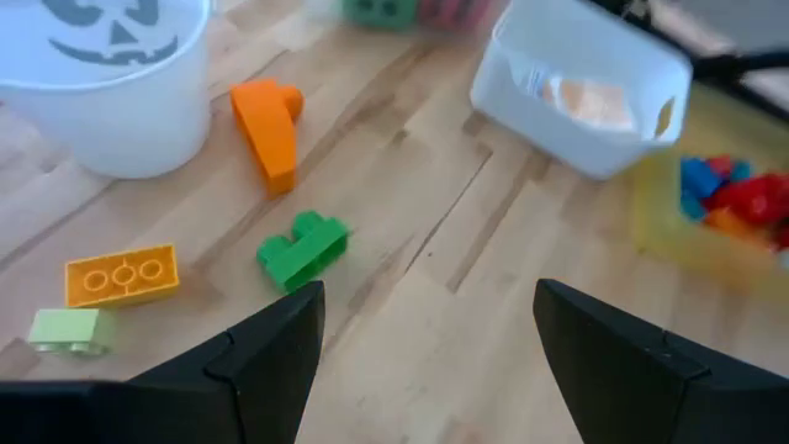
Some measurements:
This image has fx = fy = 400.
If the orange block located at x=266, y=102 were moved across to the opposite side of the gripper, which way would it go in the image, right or left?
=> right
Suppose a camera move to centre the orange block located at x=266, y=102 is too small. Which side of centre will the orange block located at x=266, y=102 still be on, right or left?
=> left
